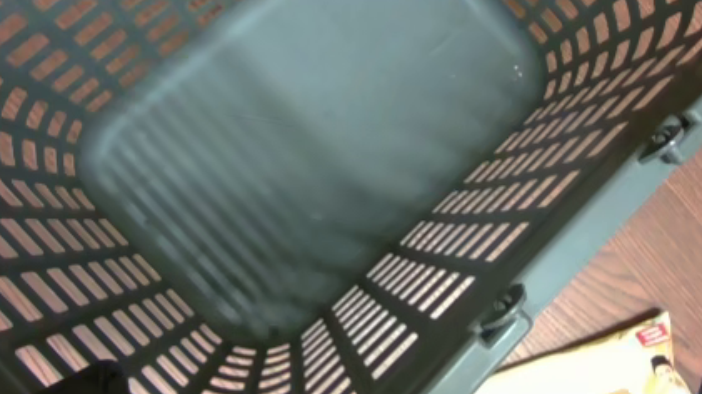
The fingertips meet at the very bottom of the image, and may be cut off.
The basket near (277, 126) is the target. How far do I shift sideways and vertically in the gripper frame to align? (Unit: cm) Go 10.6 cm left and 7.0 cm down.
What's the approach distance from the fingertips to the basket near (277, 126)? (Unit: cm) 36.1 cm from the fingertips.
